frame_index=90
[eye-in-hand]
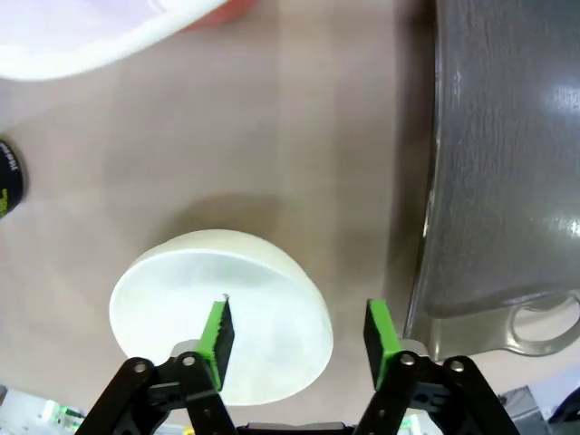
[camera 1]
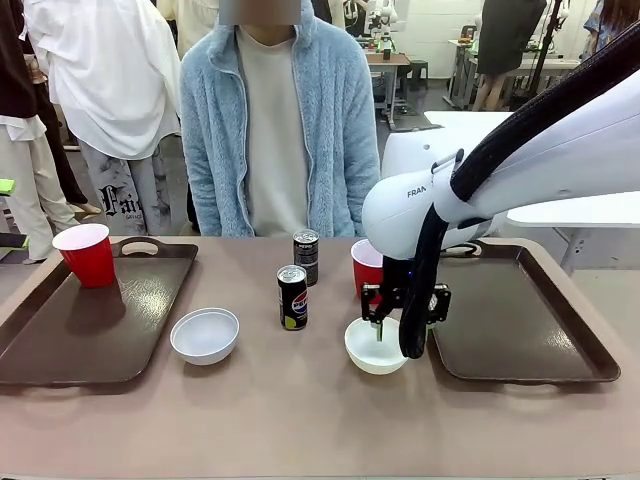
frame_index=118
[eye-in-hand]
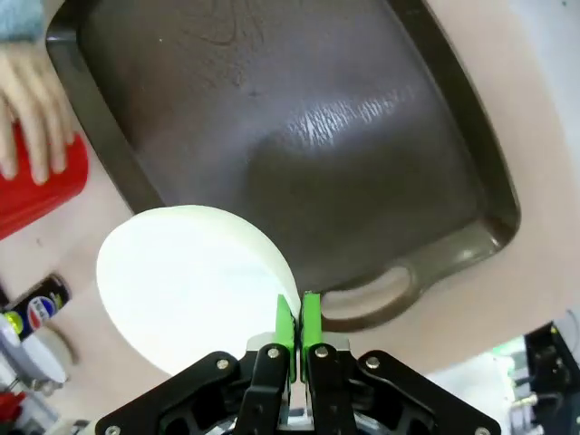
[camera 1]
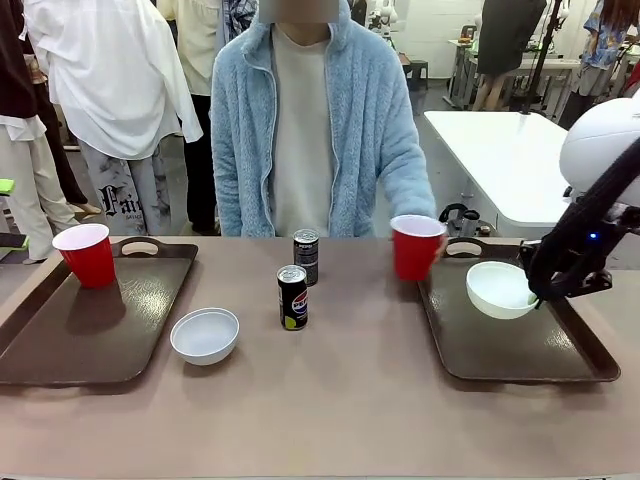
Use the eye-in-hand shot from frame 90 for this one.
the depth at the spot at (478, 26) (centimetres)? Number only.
12.2
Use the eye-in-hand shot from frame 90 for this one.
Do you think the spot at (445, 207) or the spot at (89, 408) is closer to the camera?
spot at (445, 207)
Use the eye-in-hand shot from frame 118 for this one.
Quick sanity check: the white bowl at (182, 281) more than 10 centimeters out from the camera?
Yes
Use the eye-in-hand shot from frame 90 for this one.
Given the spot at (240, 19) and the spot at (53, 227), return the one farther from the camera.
spot at (53, 227)
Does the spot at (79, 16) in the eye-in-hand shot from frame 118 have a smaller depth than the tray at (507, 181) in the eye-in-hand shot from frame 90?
No
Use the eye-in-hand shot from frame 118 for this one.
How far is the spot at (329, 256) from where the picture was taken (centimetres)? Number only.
27.5
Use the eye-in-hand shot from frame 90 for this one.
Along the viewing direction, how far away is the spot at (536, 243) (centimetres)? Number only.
18.2
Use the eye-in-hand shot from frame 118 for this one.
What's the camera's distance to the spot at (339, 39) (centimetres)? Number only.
20.6
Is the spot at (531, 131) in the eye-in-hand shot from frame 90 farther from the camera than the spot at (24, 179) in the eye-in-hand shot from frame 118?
No
